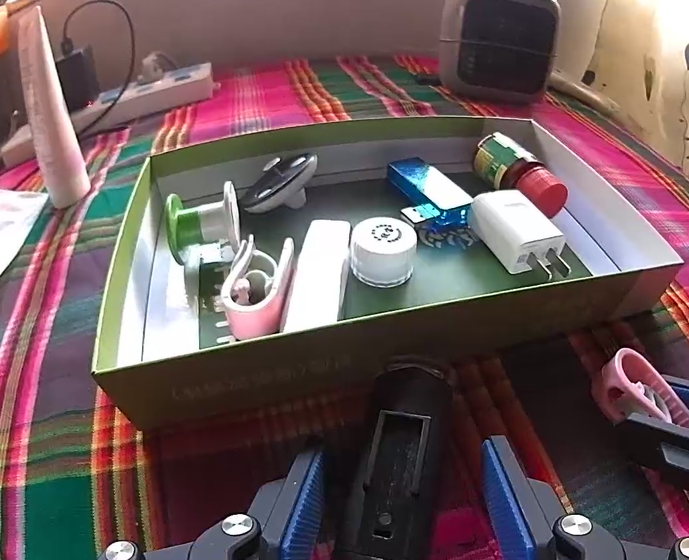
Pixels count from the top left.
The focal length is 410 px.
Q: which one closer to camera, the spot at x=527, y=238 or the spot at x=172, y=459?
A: the spot at x=172, y=459
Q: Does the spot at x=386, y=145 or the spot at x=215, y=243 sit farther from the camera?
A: the spot at x=386, y=145
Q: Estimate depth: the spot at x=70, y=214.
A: about 23.5 centimeters
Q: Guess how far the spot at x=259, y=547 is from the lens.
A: about 6.9 centimeters
